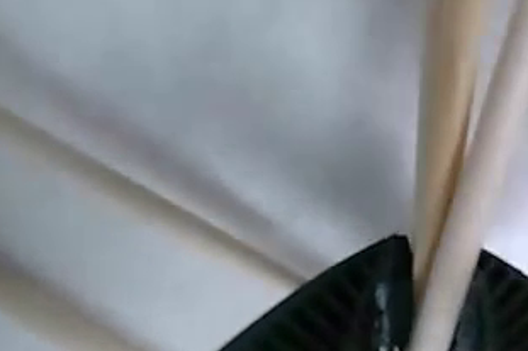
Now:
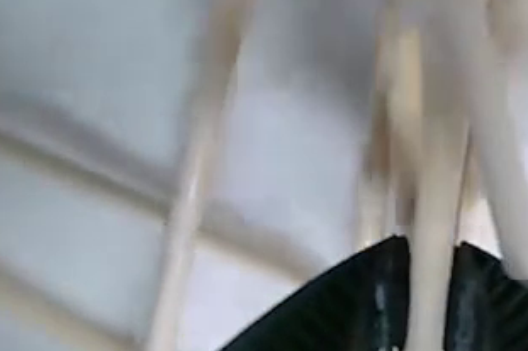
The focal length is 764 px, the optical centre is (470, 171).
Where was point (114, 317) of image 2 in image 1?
out of view
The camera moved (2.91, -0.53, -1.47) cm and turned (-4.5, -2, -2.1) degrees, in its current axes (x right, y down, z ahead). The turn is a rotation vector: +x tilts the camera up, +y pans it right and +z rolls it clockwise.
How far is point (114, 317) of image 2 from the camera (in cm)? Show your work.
Same point in image 1: out of view, so can't triangulate
Depth ≈ 15.3 cm
